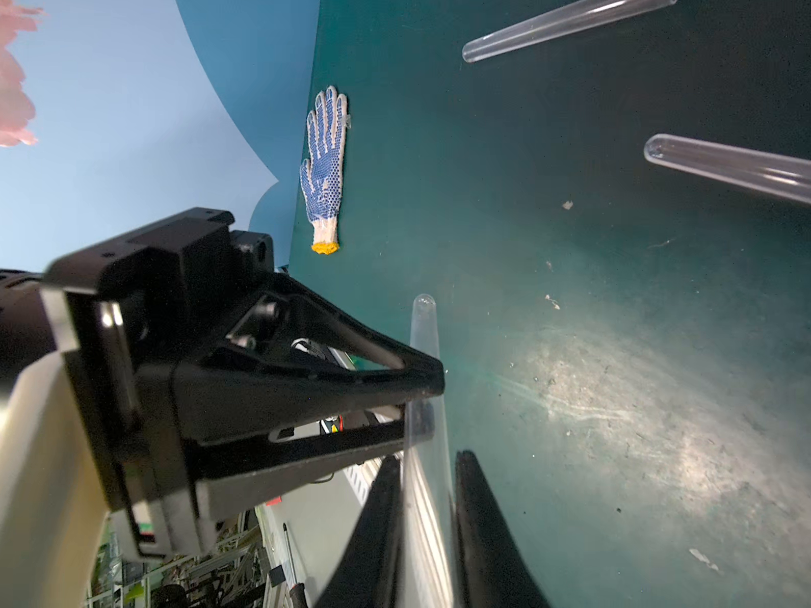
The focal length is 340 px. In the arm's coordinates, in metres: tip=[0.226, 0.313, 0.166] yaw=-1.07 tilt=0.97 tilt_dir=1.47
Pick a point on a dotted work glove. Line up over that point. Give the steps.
Dotted work glove: pixel (325, 170)
Where the gripper would land: (632, 385)
Error right in the picture ≈ -0.376 m
Error up in the picture ≈ 0.205 m
Picture right, in the arm's axes = (cos(yaw), sin(yaw)) = (cos(-1.07), sin(-1.07)) = (0.480, -0.877)
Picture up, in the arm's axes = (-sin(yaw), cos(yaw)) = (0.877, 0.480)
Move = error right × picture right + error up × picture up = -0.376 × (0.480, -0.877) + 0.205 × (0.877, 0.480) = (-0.001, 0.428) m
New position = tip + move = (0.226, 0.313) + (-0.001, 0.428) = (0.225, 0.741) m
Distance to move = √((-0.001)² + 0.428²) = 0.428 m
Lined up to begin with (within 0.02 m)? 0.428 ≥ 0.02, so no
